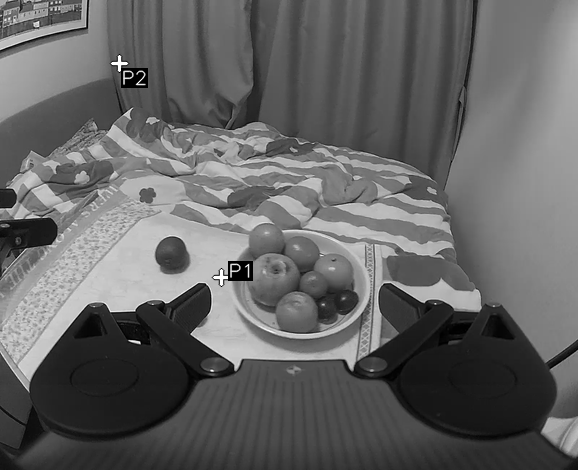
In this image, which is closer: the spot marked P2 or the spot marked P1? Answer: The spot marked P1
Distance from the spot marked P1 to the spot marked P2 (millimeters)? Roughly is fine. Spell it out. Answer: One thousand seven hundred sixty-two millimetres
